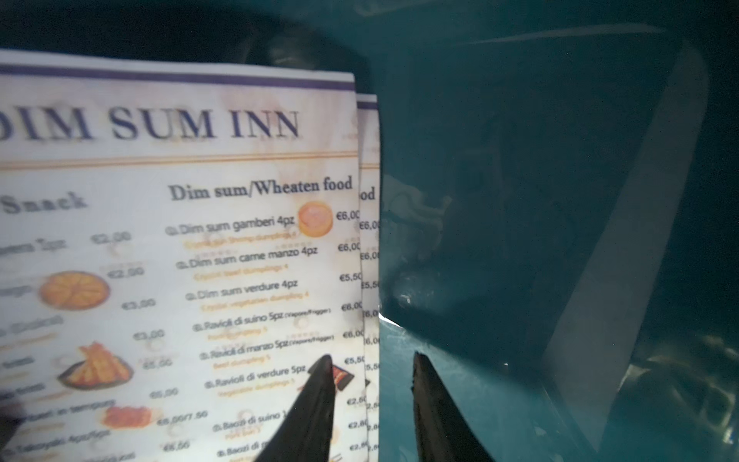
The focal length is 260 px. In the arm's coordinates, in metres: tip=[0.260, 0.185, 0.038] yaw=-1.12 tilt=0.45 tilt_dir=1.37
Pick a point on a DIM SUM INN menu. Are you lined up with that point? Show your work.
DIM SUM INN menu: pixel (181, 270)
Where the gripper would land: (386, 346)
Gap right in the image ≈ -0.060 m
Gap up in the image ≈ 0.037 m
Image right, in the arm's axes = (cos(yaw), sin(yaw)) = (cos(-1.12), sin(-1.12)) = (0.436, -0.900)
Image up, in the arm's axes = (-sin(yaw), cos(yaw)) = (0.900, 0.436)
Move = gap right * image right + gap up * image up = -0.060 * (0.436, -0.900) + 0.037 * (0.900, 0.436) = (0.007, 0.070) m
Target = tip + move = (0.260, 0.185) + (0.007, 0.070) = (0.267, 0.255) m
Length of the move = sqrt(0.007^2 + 0.070^2) = 0.070 m
Lined up (within 0.02 m)? 0.070 >= 0.02, so no
